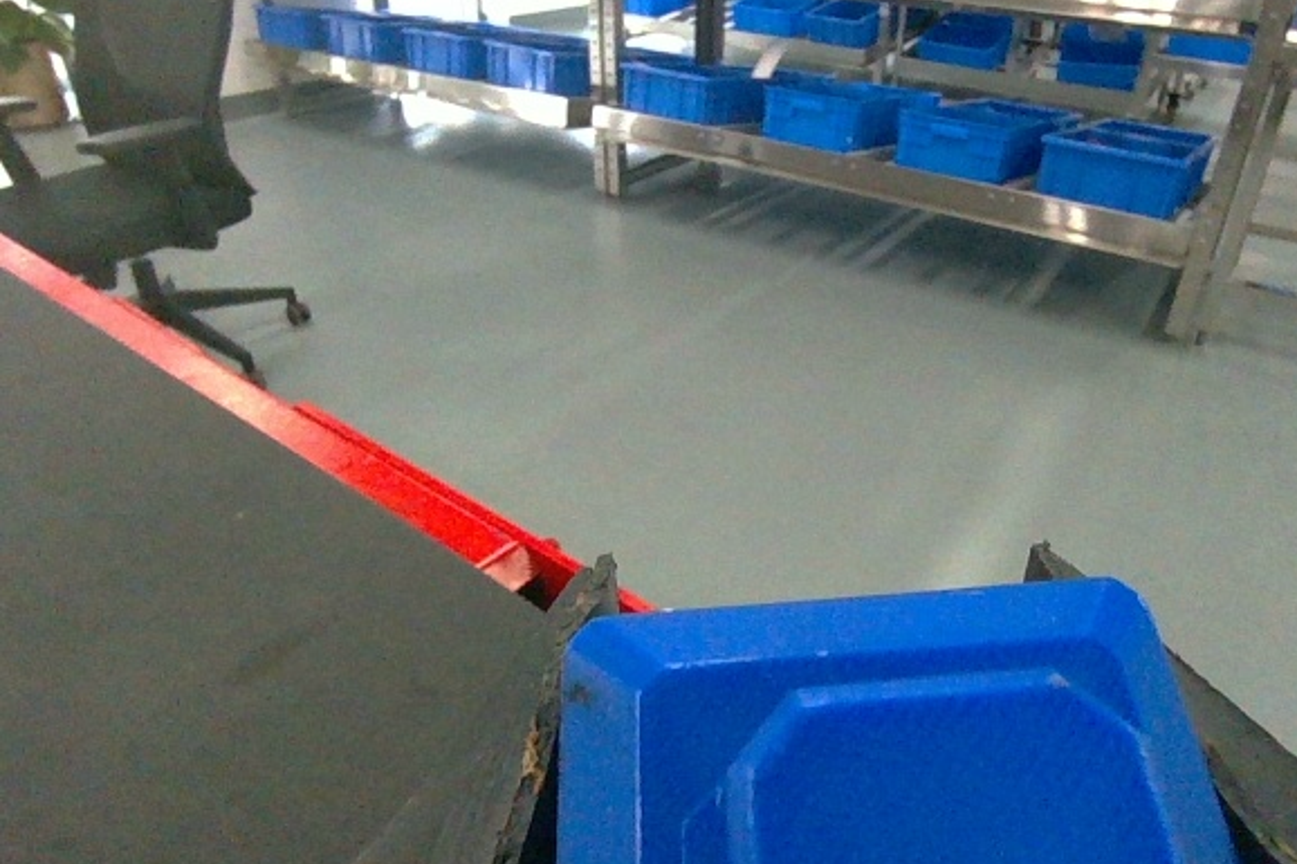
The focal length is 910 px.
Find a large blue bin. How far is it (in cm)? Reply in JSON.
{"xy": [983, 746], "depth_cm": 6.1}
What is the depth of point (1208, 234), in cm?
234.2
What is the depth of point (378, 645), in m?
0.43
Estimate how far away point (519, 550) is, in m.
0.50
